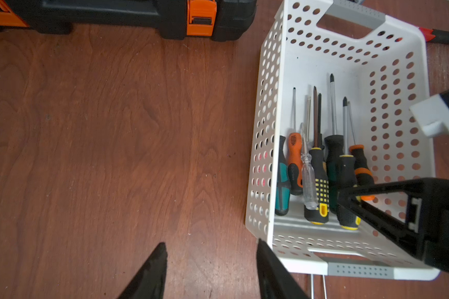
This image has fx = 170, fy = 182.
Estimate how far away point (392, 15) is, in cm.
34.9
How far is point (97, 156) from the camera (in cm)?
22.1
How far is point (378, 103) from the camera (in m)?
0.275
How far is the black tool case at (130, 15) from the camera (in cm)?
19.7
